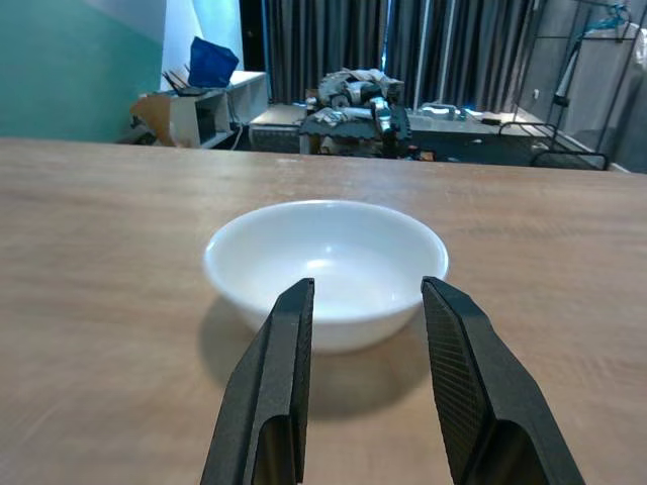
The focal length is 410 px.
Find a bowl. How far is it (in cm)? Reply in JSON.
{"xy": [367, 255], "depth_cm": 31.1}
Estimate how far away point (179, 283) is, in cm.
29.7
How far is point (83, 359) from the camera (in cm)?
22.6
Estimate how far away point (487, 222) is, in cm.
39.9
